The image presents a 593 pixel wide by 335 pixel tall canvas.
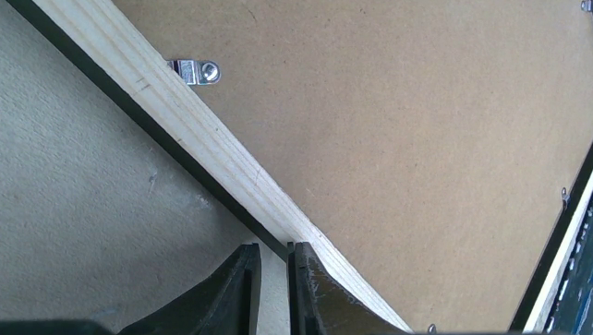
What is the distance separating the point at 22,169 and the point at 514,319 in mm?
337

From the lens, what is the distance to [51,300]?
117 millimetres

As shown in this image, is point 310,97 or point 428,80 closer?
point 310,97

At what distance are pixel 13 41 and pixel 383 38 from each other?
0.459 ft

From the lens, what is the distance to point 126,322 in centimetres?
13.1

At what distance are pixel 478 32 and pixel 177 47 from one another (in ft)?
0.594

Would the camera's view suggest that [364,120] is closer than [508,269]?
Yes

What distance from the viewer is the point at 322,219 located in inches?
6.68

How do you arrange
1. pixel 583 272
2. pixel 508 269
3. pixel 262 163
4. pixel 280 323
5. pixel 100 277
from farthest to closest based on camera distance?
pixel 583 272
pixel 508 269
pixel 280 323
pixel 262 163
pixel 100 277

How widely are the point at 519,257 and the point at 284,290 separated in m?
0.218

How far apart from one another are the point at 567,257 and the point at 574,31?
21.2 cm

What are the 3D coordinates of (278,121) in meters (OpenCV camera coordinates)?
(-0.007, -0.017, 0.151)

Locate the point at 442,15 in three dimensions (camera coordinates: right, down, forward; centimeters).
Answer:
(7.6, -7.9, 20.8)

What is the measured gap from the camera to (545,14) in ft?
0.926

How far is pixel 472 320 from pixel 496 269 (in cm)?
4.1

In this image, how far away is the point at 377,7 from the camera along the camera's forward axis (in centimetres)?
17.8

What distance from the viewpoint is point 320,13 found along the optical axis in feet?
0.519

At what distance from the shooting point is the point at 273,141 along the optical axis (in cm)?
15.1

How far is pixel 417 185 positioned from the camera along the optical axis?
209 mm

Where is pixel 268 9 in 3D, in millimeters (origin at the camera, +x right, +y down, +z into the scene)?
(-10, -56, 144)

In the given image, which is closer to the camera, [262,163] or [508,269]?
[262,163]

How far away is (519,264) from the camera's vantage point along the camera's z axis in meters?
0.300

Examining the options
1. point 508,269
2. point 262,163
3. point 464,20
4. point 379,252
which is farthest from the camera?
point 508,269
